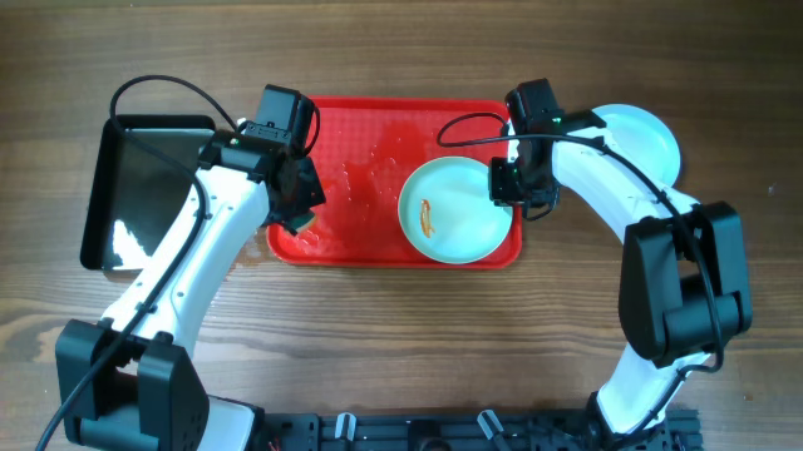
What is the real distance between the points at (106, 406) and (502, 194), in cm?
56.1
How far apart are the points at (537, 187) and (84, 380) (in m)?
0.576
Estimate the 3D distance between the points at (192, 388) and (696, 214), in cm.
43.8
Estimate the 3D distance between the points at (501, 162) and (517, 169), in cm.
5.1
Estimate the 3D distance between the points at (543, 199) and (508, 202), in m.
0.051
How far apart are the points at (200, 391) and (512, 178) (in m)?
0.512
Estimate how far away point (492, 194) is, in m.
0.819
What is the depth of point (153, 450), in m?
0.434
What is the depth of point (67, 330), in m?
0.413
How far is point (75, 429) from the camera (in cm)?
43.8
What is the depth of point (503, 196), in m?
0.818
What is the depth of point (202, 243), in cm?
47.7
